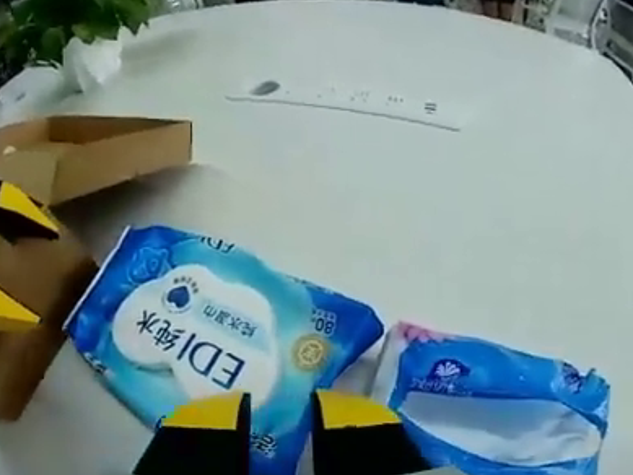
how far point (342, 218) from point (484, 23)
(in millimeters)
Estimated: 712 millimeters.
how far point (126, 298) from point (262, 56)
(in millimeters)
Estimated: 471 millimeters.
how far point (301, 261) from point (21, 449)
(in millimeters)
Estimated: 267 millimeters.
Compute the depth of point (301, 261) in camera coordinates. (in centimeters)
About 24.2 centimeters from the camera.
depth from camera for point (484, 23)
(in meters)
About 0.619 meters from the camera.
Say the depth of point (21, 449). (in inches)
It's about 5.7 inches away.
